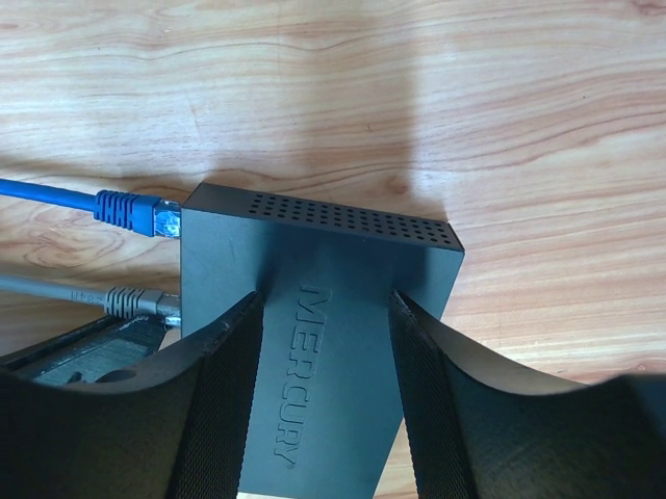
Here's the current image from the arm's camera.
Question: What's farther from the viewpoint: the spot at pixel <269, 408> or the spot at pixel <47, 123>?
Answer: spot at pixel <269, 408>

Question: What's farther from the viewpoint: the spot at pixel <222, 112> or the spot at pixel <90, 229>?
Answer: spot at pixel <90, 229>

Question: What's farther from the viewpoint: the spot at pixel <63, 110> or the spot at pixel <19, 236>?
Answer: spot at pixel <19, 236>

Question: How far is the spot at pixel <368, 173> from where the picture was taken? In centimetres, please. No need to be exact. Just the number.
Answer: 15

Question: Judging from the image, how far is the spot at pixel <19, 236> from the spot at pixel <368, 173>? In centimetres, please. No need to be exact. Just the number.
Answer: 15

